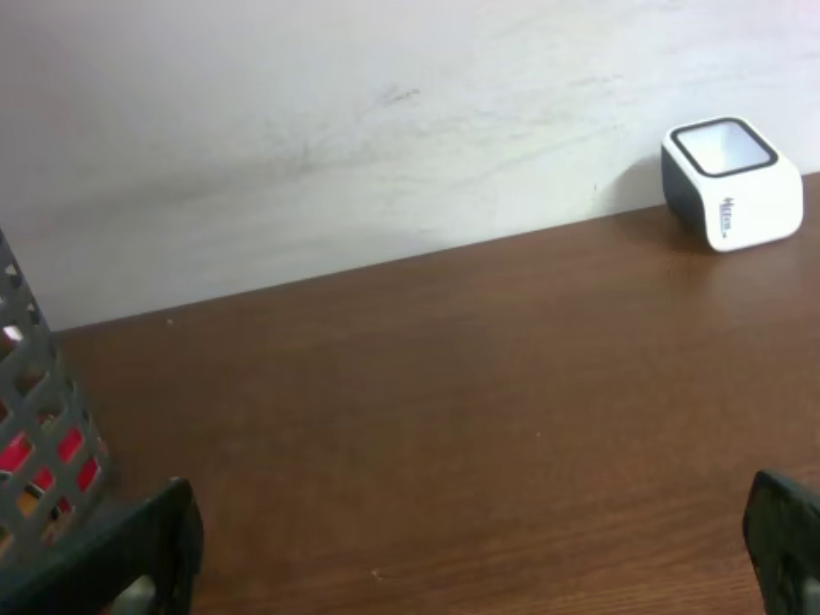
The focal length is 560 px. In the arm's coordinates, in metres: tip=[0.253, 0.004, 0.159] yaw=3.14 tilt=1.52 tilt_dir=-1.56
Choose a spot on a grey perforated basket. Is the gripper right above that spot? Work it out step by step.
Grey perforated basket: pixel (17, 451)
Spot straight below the gripper: below the picture
Error right in the picture ≈ -0.243 m
Error up in the picture ≈ 0.134 m
Picture right, in the arm's axes = (cos(yaw), sin(yaw)) = (cos(3.14), sin(3.14)) = (-1.000, 0.002)
Picture up, in the arm's axes = (-sin(yaw), cos(yaw)) = (-0.002, -1.000)
Move = error right × picture right + error up × picture up = -0.243 × (-1.000, 0.002) + 0.134 × (-0.002, -1.000) = (0.243, -0.134) m
Target = tip + move = (0.253, 0.004) + (0.243, -0.134) = (0.496, -0.130) m
Distance to move = √(0.243² + (-0.134)²) = 0.277 m
Lined up (within 0.02 m)? 0.277 ≥ 0.02, so no
